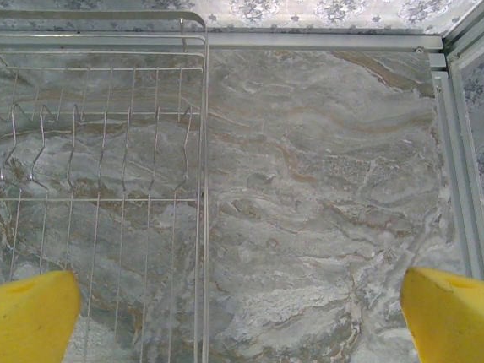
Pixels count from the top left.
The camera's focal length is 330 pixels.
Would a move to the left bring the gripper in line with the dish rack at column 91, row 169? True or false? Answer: True
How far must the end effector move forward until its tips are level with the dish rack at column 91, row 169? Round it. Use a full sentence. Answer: Looking down the gripper's axis, the fingertips are behind the dish rack at column 91, row 169 by 31 cm.
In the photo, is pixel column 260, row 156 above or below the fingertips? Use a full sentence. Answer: Pixel column 260, row 156 appears above the fingertips in the photo.
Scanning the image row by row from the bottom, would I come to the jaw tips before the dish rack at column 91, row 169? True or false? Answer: True.
